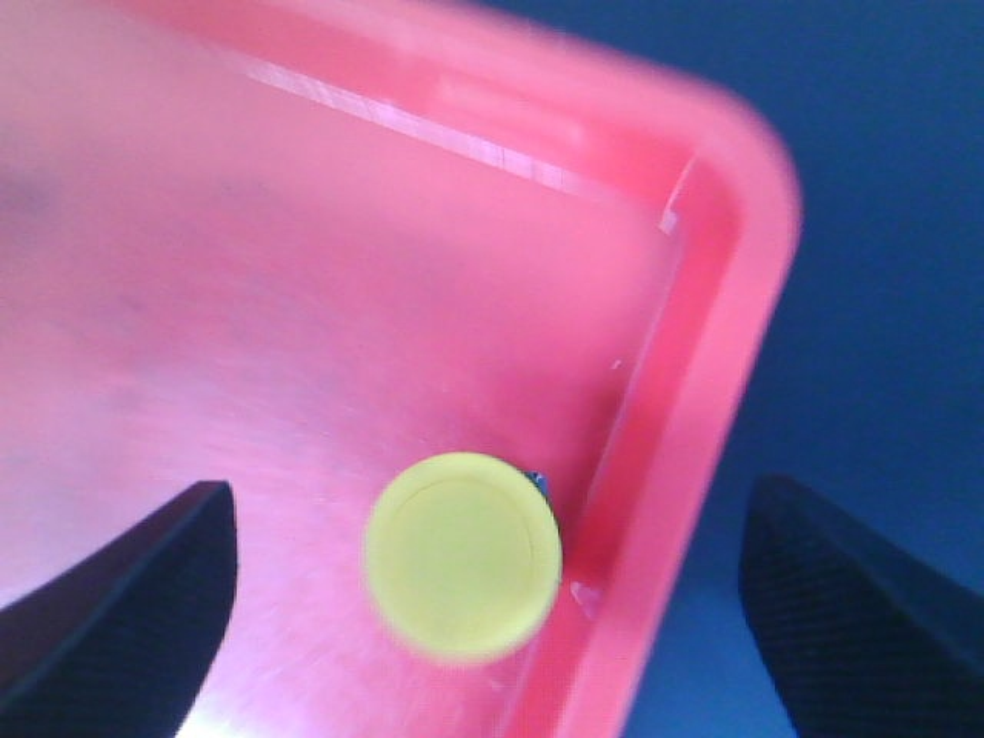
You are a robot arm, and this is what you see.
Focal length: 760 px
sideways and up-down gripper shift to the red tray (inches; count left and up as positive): (2.0, 0.5)
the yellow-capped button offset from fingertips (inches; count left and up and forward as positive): (0.2, -0.6, 0.8)
